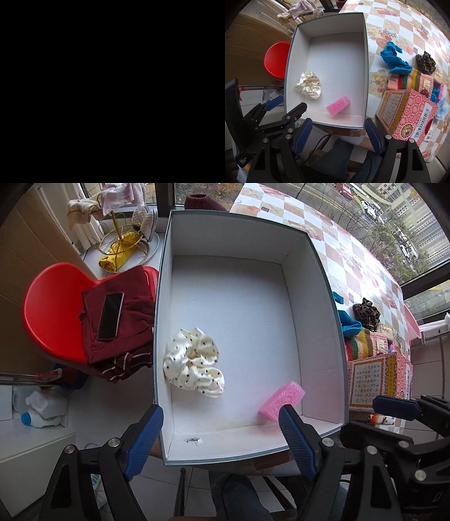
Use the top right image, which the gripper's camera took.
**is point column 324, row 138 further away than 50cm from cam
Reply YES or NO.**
YES

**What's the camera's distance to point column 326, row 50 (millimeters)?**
That's 265mm.

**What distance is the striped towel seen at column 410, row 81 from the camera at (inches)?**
The camera is 6.7in from the striped towel seen at column 410, row 81.

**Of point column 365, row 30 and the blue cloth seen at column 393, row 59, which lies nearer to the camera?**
Point column 365, row 30 sits closer.

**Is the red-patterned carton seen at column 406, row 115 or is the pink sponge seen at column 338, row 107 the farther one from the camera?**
The pink sponge, I'd say.

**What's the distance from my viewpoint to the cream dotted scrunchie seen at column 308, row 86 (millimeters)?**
250mm.

